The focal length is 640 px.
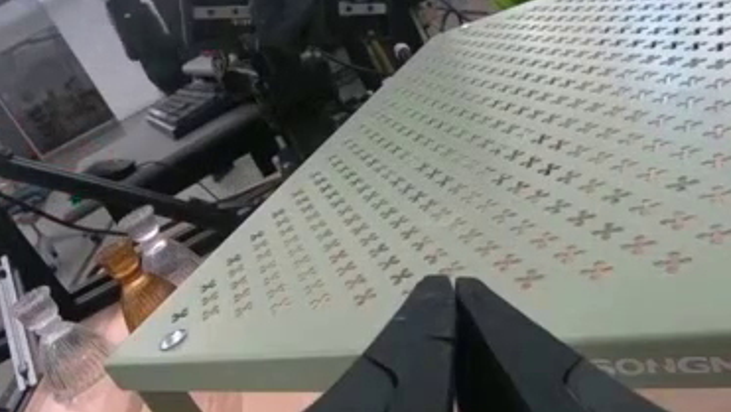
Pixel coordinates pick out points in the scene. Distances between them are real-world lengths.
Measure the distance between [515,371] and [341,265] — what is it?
0.423ft

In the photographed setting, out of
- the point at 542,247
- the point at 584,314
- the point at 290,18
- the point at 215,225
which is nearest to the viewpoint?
the point at 584,314

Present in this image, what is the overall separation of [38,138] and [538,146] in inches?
168.87

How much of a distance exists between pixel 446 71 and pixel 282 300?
17.4 cm

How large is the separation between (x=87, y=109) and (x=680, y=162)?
14.071 feet

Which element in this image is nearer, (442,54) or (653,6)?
(653,6)

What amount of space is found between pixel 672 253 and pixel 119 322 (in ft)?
2.11

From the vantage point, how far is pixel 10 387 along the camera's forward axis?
667mm

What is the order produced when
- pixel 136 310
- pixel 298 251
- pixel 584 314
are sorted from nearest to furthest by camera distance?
pixel 584 314 < pixel 298 251 < pixel 136 310

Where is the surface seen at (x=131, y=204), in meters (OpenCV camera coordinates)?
(-0.264, -0.003, 0.731)

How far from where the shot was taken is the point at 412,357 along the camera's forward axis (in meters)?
0.07

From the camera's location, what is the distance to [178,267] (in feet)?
2.30

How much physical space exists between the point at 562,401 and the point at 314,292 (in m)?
0.13

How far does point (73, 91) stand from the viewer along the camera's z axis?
3.96m

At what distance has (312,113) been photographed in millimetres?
738

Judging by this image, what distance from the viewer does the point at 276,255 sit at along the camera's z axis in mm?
226

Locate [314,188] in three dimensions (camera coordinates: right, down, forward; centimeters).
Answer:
(-2.1, -0.7, 26.6)

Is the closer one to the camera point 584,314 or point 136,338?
point 584,314

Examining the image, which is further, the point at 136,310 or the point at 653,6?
the point at 136,310

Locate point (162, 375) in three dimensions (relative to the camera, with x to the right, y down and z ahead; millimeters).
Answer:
(-63, 53, 202)

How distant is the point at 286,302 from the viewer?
194 millimetres

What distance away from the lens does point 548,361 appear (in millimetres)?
73

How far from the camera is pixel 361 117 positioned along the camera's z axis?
1.056 ft
